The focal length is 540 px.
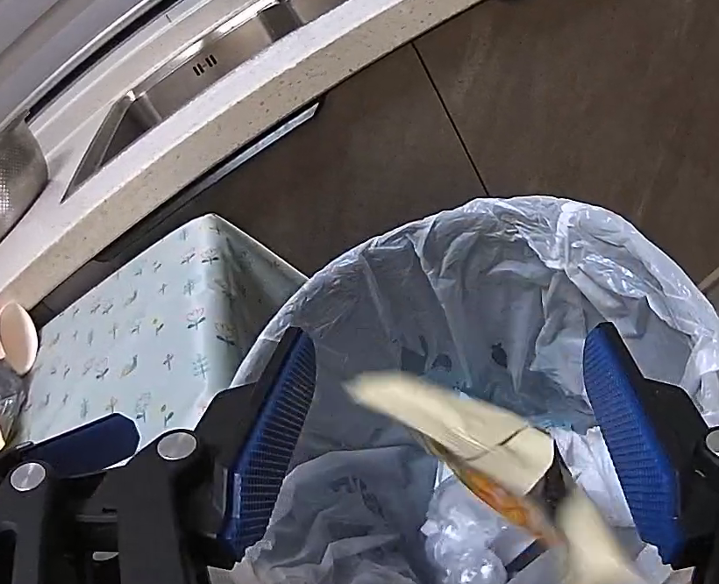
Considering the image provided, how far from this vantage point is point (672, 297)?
0.673ft

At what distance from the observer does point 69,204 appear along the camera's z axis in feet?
1.866

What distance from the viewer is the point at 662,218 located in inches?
28.96

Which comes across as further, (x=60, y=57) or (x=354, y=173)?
(x=60, y=57)

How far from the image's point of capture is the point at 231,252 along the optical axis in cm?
46.9

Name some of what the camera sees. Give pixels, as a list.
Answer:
- clear plastic bag (533, 210)

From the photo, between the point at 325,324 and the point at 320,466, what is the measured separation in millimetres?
92

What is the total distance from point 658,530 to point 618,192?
704 millimetres

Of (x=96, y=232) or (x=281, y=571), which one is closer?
(x=281, y=571)

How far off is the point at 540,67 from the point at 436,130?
0.458 ft

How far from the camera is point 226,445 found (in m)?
0.089

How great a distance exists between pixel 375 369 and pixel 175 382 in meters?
0.138

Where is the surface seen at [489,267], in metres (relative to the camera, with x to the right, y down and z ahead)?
(0.079, -0.014, 0.327)

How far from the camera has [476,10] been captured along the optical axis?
0.486 metres

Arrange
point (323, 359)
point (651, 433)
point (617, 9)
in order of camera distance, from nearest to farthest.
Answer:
point (651, 433) < point (323, 359) < point (617, 9)

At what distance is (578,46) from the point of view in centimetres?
53.5

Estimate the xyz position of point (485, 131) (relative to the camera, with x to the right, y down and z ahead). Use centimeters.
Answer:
(13.8, -17.7, 57.4)

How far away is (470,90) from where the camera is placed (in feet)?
1.768
